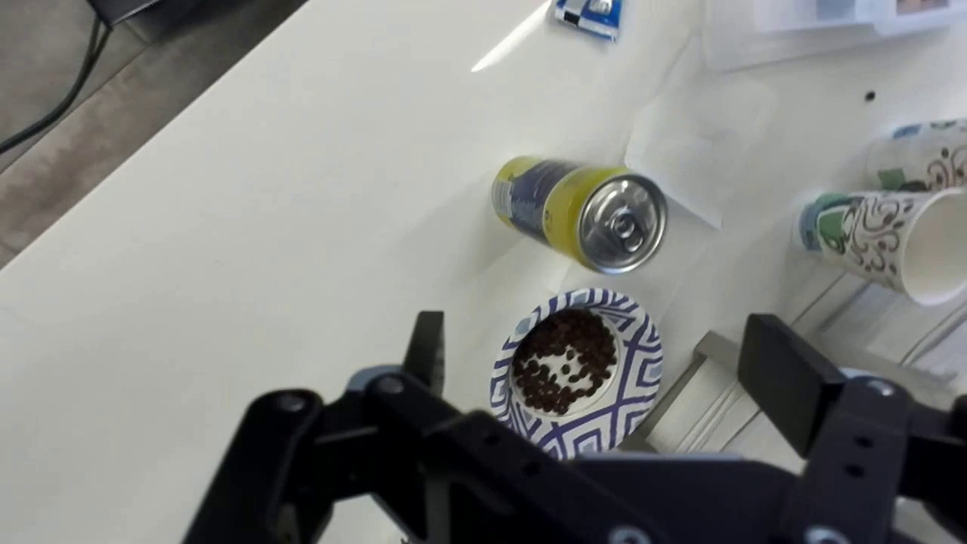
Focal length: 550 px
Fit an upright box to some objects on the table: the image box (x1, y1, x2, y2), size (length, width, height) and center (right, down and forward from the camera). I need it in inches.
- yellow soda can: [492, 156, 668, 274], [2.1, 2.1, 5.7], [1.9, -1.7, 13.9] in

